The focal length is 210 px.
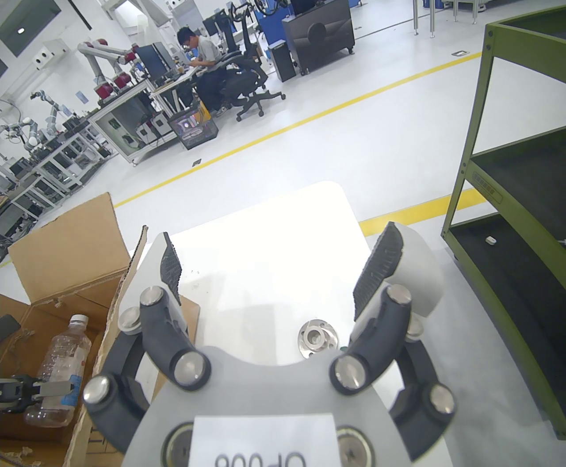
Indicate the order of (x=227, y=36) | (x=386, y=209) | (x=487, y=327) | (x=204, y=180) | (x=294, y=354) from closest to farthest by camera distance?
(x=294, y=354) < (x=487, y=327) < (x=386, y=209) < (x=204, y=180) < (x=227, y=36)

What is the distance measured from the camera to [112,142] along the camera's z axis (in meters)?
3.121

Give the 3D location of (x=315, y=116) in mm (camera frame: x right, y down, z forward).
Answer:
(410, -1083, 2040)

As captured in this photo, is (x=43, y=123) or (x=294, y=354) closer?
(x=294, y=354)

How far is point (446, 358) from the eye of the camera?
655mm

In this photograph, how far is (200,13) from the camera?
3945mm

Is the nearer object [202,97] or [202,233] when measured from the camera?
[202,233]

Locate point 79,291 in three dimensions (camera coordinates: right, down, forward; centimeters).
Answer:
(-32.6, 10.8, 34.6)

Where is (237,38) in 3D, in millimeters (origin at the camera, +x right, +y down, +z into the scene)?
(-482, -2582, 2768)

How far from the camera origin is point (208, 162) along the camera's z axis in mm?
2339

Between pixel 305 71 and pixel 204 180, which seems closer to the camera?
pixel 204 180

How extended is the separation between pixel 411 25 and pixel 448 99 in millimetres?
2189

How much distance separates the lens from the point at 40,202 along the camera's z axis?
393.7 cm

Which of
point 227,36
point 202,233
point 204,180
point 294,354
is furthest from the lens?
point 227,36

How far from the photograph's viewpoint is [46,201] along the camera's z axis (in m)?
3.841

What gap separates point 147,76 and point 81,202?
2297 millimetres

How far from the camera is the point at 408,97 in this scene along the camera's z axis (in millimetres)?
1637

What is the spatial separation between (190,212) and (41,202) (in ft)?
14.286

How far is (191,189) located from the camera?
6.918ft

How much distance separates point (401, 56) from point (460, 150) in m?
1.740

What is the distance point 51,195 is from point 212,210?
447.7 cm

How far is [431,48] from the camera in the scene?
1990 mm

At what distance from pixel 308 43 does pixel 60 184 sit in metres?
4.992
